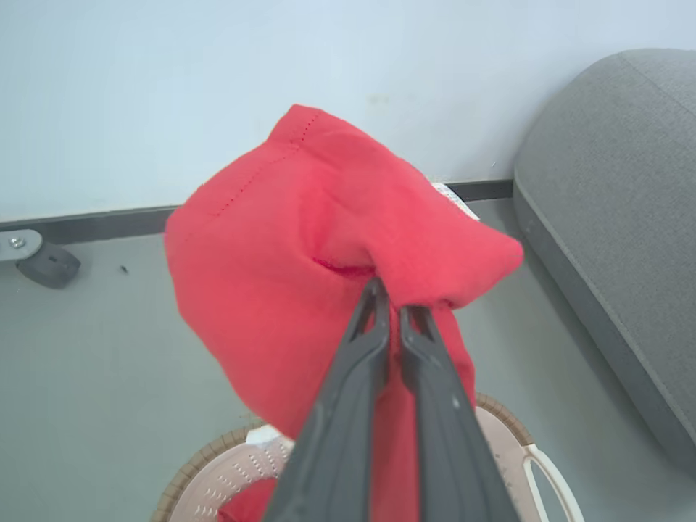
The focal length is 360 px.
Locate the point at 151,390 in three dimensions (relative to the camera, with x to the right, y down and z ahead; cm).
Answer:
(-23.1, 15.4, 43.5)

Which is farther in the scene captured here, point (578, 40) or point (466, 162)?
point (466, 162)

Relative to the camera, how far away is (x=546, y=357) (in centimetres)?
50.5

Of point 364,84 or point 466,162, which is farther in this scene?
point 466,162

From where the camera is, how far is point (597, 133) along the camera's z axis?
41.5cm

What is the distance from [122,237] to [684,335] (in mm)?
740

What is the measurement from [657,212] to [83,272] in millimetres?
729

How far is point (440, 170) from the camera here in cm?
60.6

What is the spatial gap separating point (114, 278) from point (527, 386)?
0.601m

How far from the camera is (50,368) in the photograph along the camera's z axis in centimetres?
44.0

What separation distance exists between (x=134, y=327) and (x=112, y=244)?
146 mm

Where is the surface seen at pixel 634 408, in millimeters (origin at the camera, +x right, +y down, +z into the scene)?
(423, 219, 464)

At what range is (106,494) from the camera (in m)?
0.370

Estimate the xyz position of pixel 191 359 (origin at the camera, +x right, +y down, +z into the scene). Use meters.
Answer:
(-0.196, 0.124, 0.462)

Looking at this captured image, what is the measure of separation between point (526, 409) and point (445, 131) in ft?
1.397

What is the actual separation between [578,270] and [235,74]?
496 mm

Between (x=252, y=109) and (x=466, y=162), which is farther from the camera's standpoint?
(x=466, y=162)

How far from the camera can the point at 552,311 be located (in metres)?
0.554

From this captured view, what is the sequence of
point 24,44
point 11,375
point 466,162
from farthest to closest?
1. point 466,162
2. point 11,375
3. point 24,44

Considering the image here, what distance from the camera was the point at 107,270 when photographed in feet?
1.726

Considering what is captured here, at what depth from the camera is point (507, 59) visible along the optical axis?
0.463 m

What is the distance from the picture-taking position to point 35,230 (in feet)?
1.674

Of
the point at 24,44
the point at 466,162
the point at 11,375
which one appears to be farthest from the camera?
the point at 466,162
